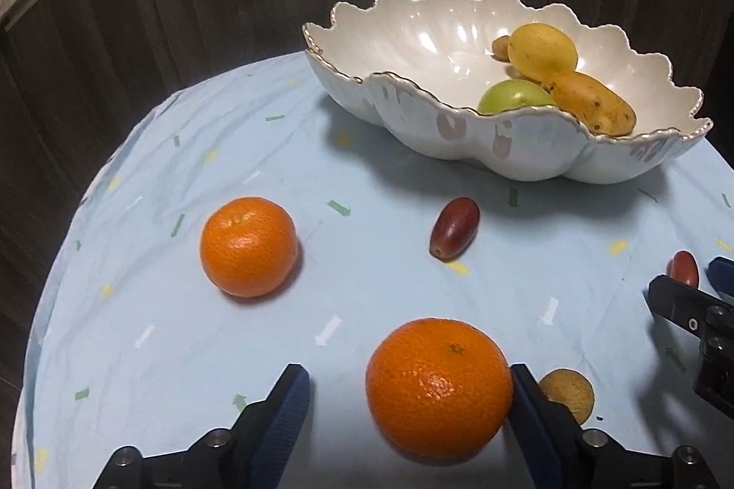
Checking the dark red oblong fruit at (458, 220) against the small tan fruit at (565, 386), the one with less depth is the small tan fruit.
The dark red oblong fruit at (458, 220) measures 0.02 metres across.
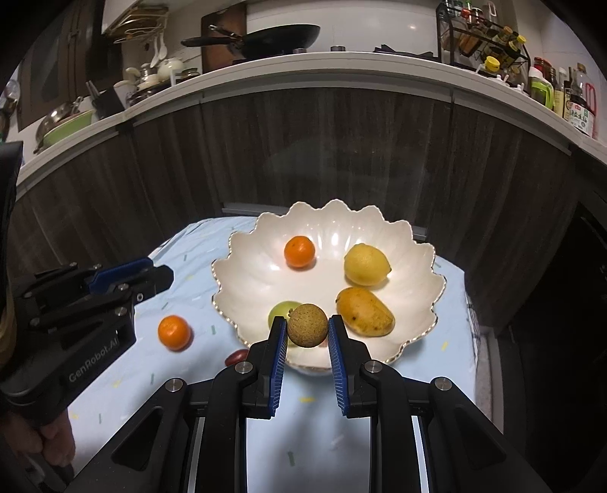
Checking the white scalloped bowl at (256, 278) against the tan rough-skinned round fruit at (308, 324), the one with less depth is the tan rough-skinned round fruit.
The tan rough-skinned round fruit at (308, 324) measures 0.02 metres across.
